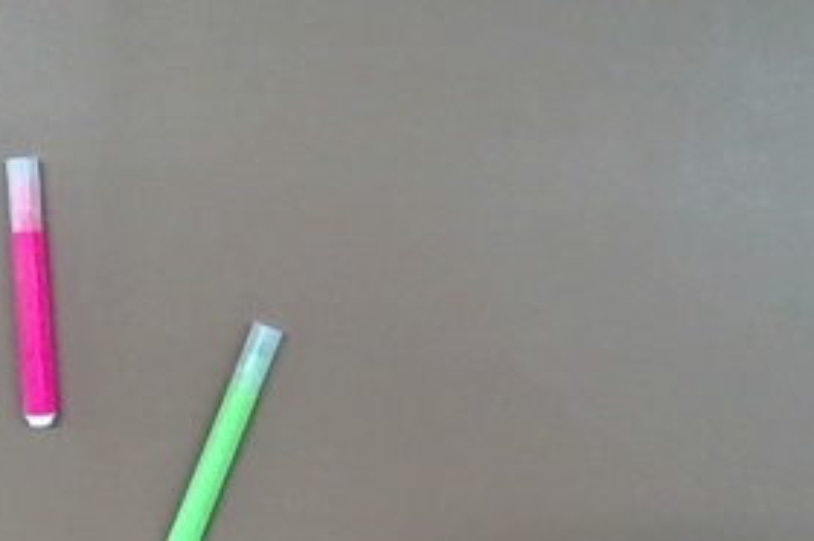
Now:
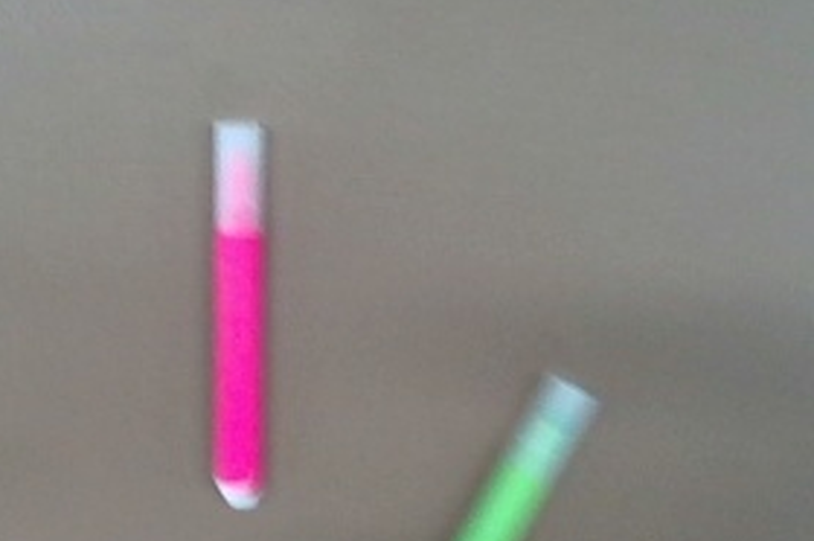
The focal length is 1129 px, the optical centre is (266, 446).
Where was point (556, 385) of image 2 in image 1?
[256, 324]
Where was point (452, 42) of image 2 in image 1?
[159, 97]
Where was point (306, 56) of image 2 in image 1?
[64, 112]
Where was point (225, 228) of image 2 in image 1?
[16, 229]
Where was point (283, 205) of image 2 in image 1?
[57, 212]
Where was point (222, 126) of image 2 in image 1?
[10, 162]
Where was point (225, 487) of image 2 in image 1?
[29, 418]
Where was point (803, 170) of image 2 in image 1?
[399, 167]
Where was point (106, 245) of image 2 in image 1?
out of view
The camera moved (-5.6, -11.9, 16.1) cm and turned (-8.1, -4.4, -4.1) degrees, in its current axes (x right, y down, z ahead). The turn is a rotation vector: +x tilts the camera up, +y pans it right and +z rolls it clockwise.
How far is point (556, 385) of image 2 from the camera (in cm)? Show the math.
Same point in image 1: (256, 324)
Lens distortion: small
With the camera's turn undone = (256, 324) rotated by (8.1, 4.4, 4.1) degrees = (359, 161)
Parallax in y = 161 - 385 = -224 px
Pixels from centre = 161 - 446 = -285 px
Depth = (focal length · move down - pixels from centre · move ahead) / parallax = (1129 · (-11.9) - (-285) · 16.1) / (-224) = (-13435.1 - (-4588.5)) / (-224) = -8846.6 / (-224) = 39.5 cm
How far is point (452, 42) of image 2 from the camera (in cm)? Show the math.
Same point in image 1: (159, 97)
Lens distortion: small
With the camera's turn undone = (159, 97) rotated by (8.1, 4.4, 4.1) degrees = (275, -90)
Parallax in x = 275 - 452 = -177 px
Pixels from centre = 275 - 266 = 9 px
Depth = (focal length · move right - pixels from centre · move ahead) / parallax = (1129 · (-5.6) - 9 · 16.1) / (-177) = (-6322.4 - 144.9) / (-177) = -6467.3 / (-177) = 36.5 cm
